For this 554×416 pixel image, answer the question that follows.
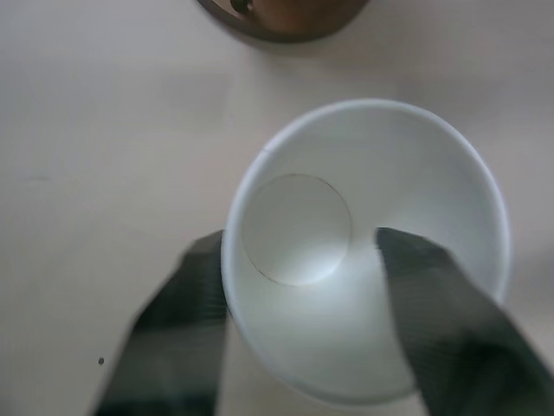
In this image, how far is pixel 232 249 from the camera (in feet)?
0.262

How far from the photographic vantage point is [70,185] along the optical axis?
15.0 cm

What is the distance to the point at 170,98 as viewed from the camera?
0.513ft

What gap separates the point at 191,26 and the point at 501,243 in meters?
0.151

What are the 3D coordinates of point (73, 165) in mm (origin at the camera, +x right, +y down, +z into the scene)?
(-89, -20, 150)

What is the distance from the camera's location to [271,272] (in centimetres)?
14.5

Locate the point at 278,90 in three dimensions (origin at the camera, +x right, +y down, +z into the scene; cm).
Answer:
(0.2, -5.7, 16.5)

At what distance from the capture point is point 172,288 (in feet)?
0.231

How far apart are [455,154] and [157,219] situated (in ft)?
0.403

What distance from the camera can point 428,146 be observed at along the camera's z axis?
8.2 centimetres

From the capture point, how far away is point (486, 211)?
0.296ft

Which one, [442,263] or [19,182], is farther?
[19,182]

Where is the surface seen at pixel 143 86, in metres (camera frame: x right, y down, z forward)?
(-0.060, -0.056, 0.154)

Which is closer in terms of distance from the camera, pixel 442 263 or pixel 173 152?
pixel 442 263

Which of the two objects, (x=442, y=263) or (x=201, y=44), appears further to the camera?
(x=201, y=44)

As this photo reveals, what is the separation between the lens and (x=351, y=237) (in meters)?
0.149

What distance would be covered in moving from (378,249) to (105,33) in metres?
0.149

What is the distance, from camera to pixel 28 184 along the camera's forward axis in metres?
0.147

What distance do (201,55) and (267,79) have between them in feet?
0.108

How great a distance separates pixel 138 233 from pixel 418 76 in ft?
0.531
